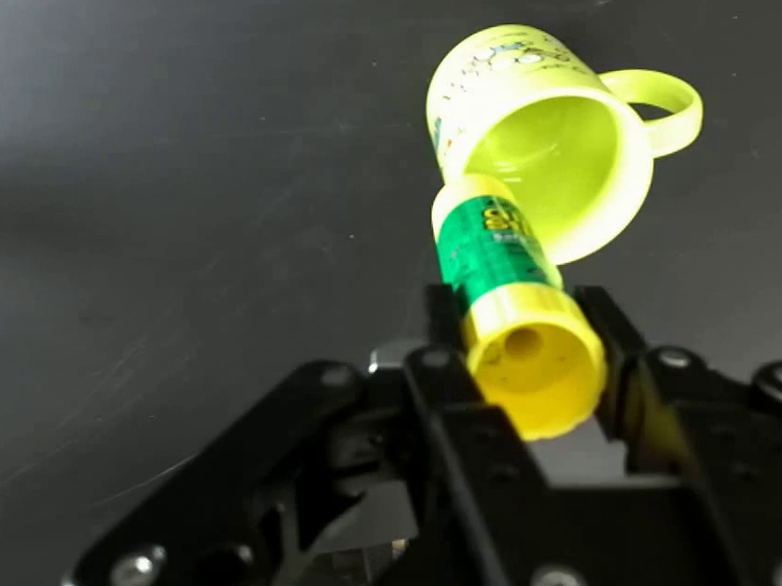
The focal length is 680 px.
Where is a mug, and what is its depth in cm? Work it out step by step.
Position in the image: (538, 127)
Edge pixels: (454, 49), (646, 192)
Apparent size = sqrt((646 - 454)^2 + (192 - 49)^2) = 239 px
Physical size: about 11.5 cm
Distance from the camera = focal length * physical size / apparent size = 680 * 11.5 / 239 = 32.7 cm
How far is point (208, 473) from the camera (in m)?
0.095
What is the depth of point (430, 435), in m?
0.101
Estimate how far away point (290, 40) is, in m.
0.346
